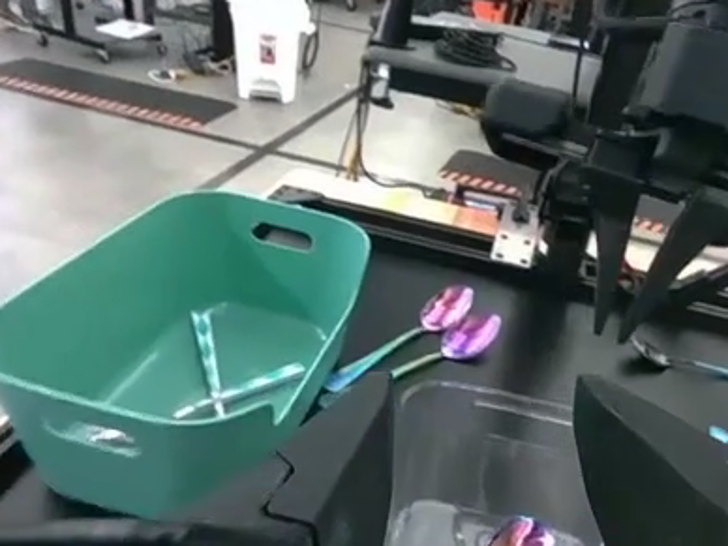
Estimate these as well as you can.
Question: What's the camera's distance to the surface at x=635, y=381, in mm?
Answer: 577 millimeters

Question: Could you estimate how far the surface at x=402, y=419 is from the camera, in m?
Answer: 0.380 meters

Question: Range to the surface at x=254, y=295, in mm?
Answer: 603 millimeters

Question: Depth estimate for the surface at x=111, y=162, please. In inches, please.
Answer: 115.3 inches

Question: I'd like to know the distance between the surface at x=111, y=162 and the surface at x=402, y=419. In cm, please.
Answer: 286.7 centimeters

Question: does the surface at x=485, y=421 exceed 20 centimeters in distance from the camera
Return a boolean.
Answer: true

